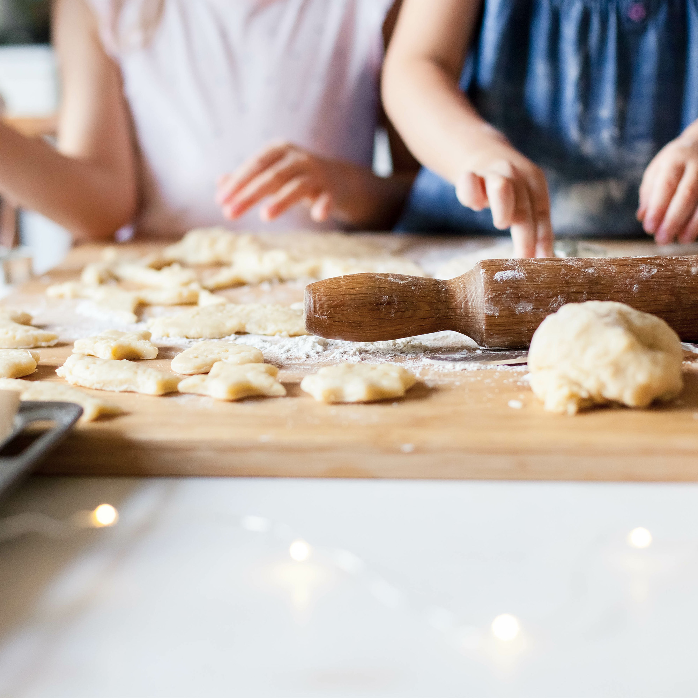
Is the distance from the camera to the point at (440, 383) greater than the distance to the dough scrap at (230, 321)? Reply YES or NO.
NO.

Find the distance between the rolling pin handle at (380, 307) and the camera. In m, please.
0.59 metres.

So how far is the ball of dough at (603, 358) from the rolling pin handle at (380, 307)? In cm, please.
14 centimetres.

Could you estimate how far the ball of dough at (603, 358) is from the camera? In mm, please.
514 millimetres.

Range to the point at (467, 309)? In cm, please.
60 centimetres.

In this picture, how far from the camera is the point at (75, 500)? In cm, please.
49 centimetres.

